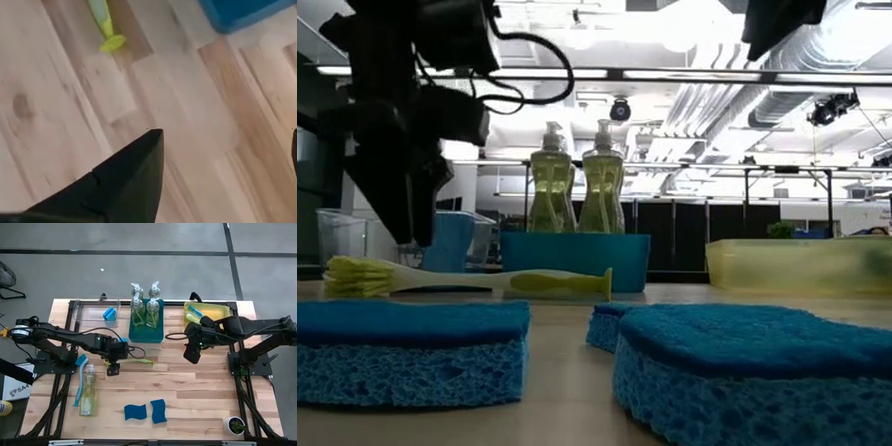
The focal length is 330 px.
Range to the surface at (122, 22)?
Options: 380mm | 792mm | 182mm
380mm
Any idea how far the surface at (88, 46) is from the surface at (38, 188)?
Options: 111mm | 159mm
159mm
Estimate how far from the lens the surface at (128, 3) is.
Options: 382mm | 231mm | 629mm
382mm
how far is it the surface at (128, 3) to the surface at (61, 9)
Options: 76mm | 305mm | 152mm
76mm
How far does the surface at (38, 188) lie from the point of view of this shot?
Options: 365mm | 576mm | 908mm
365mm
